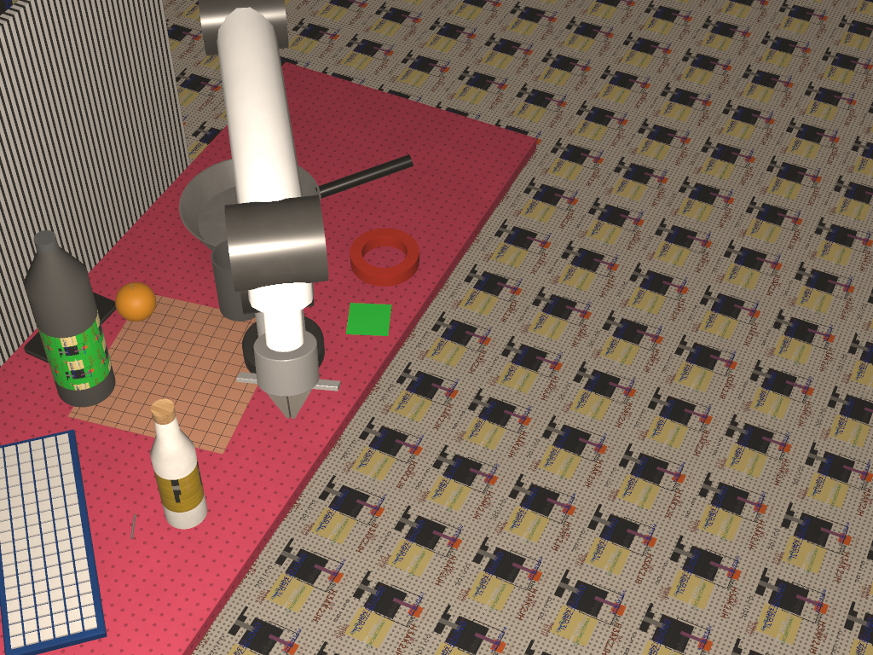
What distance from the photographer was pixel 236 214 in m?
1.513

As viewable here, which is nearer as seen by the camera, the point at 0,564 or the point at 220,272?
the point at 0,564

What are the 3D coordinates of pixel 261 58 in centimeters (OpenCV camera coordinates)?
(-21.0, -32.2, 166.4)

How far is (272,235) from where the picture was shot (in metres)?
1.502

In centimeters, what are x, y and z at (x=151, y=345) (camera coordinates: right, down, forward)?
(-45.0, 2.9, 219.3)

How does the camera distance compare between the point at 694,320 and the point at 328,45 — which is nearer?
the point at 694,320

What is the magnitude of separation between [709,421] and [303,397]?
1.677 metres

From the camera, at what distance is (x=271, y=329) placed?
1587 millimetres

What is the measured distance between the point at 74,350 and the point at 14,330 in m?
0.709

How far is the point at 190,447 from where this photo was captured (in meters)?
1.867

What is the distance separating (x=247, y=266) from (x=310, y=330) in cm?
66.5

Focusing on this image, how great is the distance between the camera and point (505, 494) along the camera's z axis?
2.990 metres

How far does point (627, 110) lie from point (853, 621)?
1.657 meters

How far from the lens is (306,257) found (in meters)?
1.512

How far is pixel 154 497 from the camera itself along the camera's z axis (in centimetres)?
199.4

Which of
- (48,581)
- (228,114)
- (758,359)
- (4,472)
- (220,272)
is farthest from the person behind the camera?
(758,359)

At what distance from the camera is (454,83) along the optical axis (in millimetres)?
3974

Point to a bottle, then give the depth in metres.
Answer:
(69, 324), 1.978 metres
